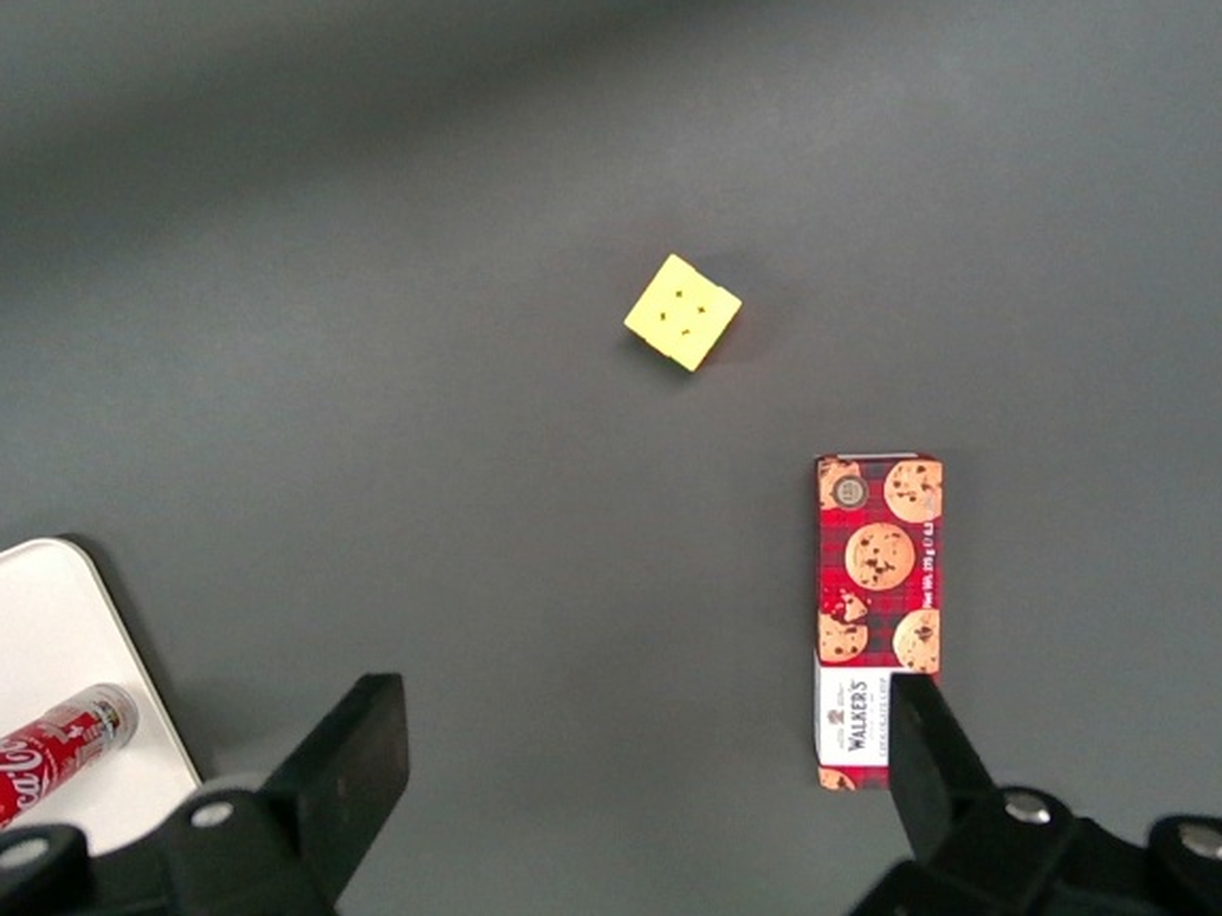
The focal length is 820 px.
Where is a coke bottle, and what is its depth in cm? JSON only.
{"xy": [64, 753], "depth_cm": 56.8}
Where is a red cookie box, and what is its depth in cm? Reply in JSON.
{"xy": [876, 621], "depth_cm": 57.0}
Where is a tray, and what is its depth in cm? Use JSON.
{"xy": [75, 640], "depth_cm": 62.7}
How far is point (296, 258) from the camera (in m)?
0.59
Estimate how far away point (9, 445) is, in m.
0.61
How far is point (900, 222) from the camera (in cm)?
58.1
